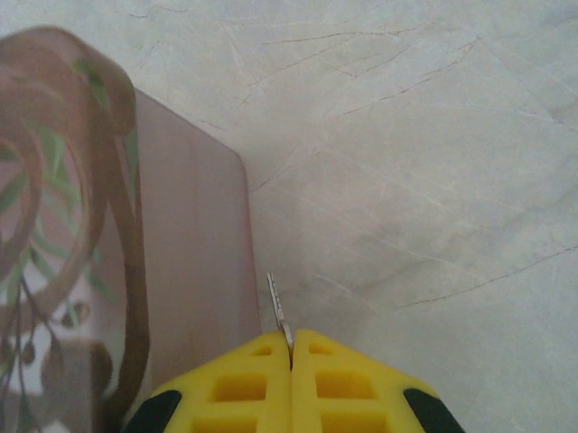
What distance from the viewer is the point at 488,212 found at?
0.400 feet

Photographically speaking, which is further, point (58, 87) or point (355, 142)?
point (355, 142)

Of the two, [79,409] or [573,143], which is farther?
[573,143]

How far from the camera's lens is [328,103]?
0.466ft

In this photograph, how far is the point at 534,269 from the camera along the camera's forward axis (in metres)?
0.116

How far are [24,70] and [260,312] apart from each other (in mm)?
107

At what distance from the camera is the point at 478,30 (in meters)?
0.128

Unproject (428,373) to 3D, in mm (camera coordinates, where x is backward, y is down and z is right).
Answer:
(-122, 54, 50)

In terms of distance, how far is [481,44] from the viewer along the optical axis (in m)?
0.127

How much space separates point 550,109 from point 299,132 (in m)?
0.088

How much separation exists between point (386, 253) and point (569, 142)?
0.070 meters

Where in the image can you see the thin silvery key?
(281, 311)

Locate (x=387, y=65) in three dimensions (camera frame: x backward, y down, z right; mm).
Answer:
(-136, -59, 40)

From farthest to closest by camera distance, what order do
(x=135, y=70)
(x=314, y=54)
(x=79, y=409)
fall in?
(x=135, y=70) → (x=314, y=54) → (x=79, y=409)

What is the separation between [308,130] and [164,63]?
7.9cm

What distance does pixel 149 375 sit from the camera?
6.7 centimetres

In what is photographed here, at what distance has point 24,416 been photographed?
2.40 inches

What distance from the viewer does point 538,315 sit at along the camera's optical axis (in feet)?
0.376
